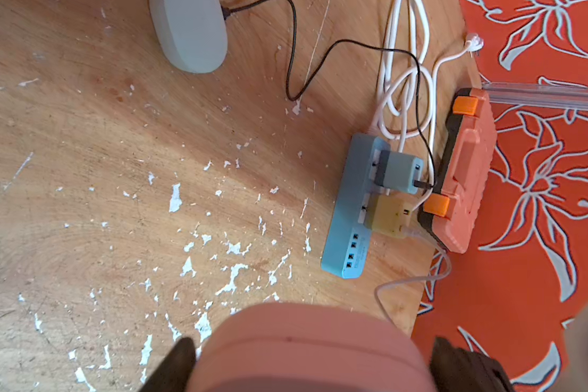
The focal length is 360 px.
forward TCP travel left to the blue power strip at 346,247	25cm
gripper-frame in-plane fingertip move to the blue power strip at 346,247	4cm to the right and 18cm down
